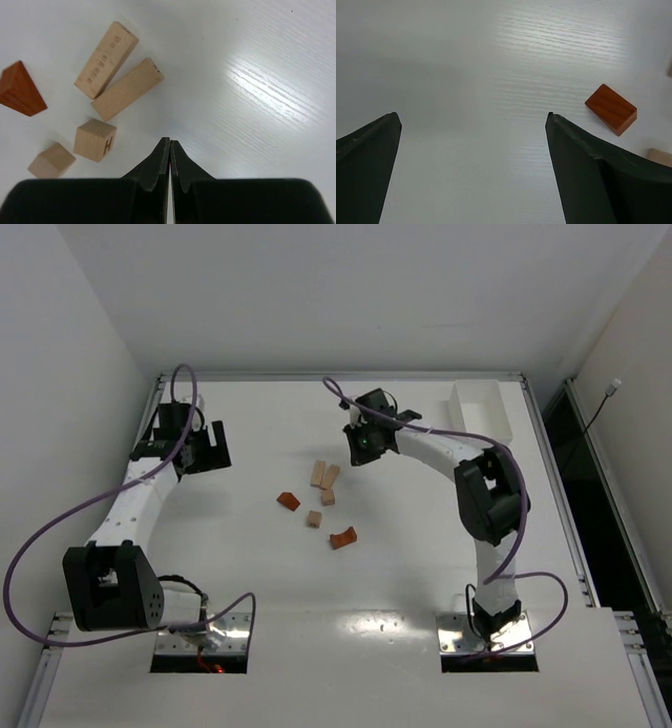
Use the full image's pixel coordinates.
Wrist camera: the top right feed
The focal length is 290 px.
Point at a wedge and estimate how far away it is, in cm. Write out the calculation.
Position in the image: (611, 110)
Endpoints: (602, 119), (623, 98)
Size in the image = sqrt((623 - 602)^2 + (119 - 98)^2) = 30 px
True size: about 3.0 cm
Distance from the camera = focal length * true size / size in the image = 290 * 3.0 / 30 = 29.0 cm
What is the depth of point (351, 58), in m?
0.275
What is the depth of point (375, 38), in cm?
27.4
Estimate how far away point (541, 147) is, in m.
0.312
